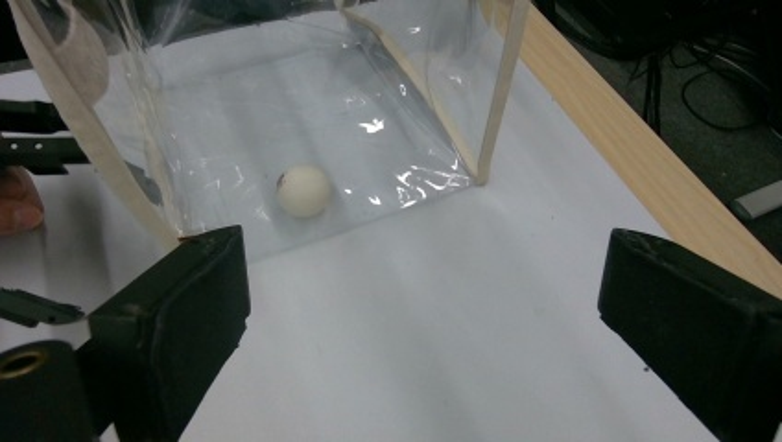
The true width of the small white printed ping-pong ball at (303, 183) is 4 cm.
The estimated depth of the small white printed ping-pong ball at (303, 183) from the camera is 29 cm.
